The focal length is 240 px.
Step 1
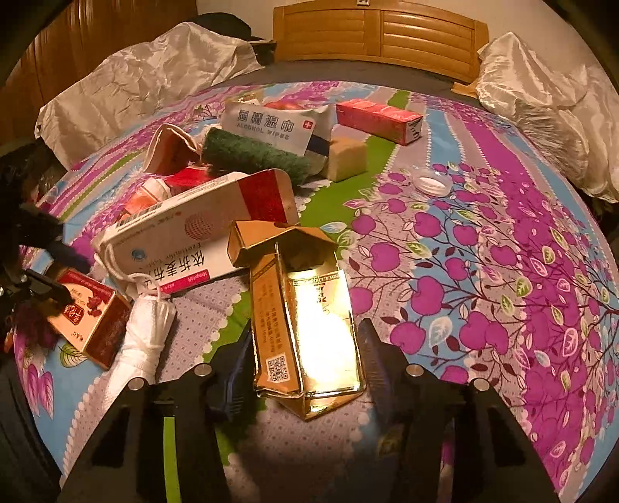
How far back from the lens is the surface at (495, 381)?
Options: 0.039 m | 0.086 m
0.086 m

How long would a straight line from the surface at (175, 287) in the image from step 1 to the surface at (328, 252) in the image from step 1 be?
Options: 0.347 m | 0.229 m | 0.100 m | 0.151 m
0.100 m

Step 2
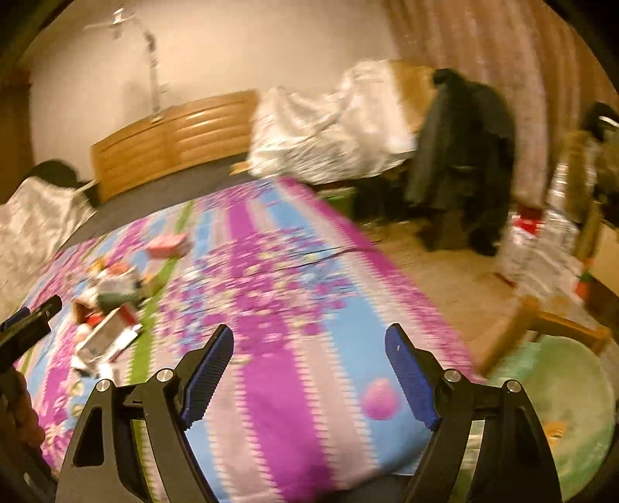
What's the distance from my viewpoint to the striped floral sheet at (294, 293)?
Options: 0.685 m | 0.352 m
0.352 m

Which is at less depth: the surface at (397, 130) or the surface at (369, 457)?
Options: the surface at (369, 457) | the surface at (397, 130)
the surface at (369, 457)

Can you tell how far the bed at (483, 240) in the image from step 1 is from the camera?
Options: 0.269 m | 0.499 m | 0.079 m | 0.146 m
0.146 m

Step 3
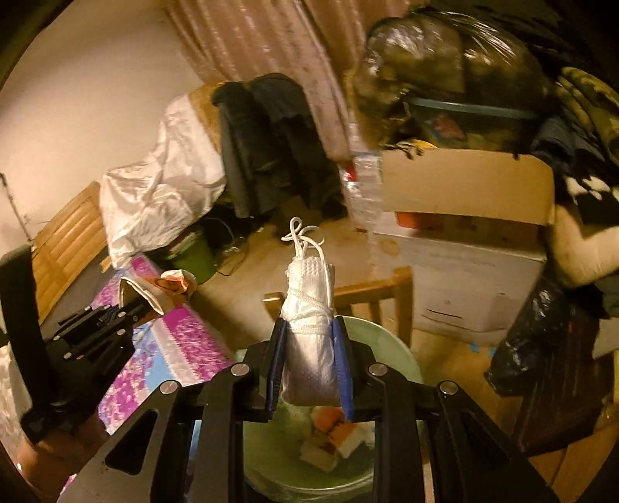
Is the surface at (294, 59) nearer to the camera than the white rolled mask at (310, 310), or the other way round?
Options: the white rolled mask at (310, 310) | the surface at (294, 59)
the white rolled mask at (310, 310)

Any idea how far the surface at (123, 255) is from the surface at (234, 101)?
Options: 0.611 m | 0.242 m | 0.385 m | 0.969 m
0.969 m

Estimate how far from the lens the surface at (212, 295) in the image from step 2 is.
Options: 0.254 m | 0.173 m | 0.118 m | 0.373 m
0.373 m

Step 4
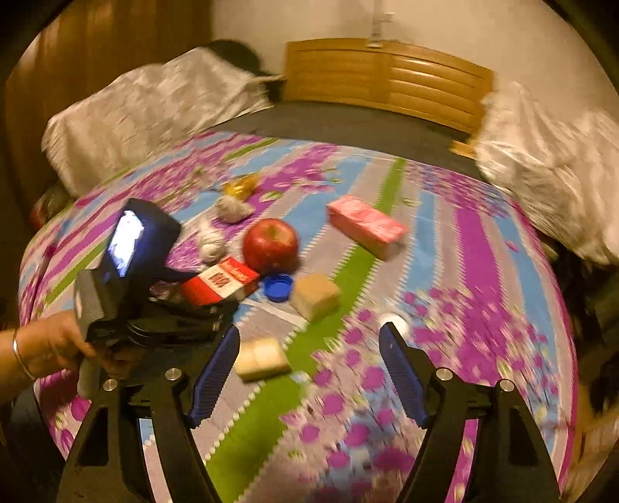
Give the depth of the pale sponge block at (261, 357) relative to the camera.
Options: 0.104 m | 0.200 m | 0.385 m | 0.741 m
0.200 m

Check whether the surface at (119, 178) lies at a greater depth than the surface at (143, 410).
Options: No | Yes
Yes

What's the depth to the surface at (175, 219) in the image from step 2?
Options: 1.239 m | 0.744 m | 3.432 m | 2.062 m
0.744 m

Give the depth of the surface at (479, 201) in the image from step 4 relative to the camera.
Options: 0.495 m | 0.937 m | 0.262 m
0.495 m

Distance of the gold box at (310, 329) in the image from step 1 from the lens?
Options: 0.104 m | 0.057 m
0.104 m

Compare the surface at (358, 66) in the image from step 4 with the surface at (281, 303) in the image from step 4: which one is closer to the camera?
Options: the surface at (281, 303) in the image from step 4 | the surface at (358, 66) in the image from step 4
the surface at (281, 303) in the image from step 4

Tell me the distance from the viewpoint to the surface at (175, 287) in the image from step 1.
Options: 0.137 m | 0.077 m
0.137 m

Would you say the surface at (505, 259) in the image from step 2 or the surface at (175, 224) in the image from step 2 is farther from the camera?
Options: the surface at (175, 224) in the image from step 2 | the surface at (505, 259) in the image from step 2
the surface at (505, 259) in the image from step 2

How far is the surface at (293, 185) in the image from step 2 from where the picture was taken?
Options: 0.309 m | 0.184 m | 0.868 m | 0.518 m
0.868 m

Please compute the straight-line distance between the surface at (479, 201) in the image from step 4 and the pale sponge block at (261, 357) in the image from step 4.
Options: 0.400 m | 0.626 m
0.626 m

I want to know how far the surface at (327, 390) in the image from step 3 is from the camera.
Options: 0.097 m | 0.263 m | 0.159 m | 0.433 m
0.097 m

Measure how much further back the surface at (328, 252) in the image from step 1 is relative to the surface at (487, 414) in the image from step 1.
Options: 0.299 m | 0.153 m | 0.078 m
0.078 m

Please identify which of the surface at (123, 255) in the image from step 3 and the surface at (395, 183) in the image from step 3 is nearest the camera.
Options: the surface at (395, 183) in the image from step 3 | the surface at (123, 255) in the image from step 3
the surface at (395, 183) in the image from step 3

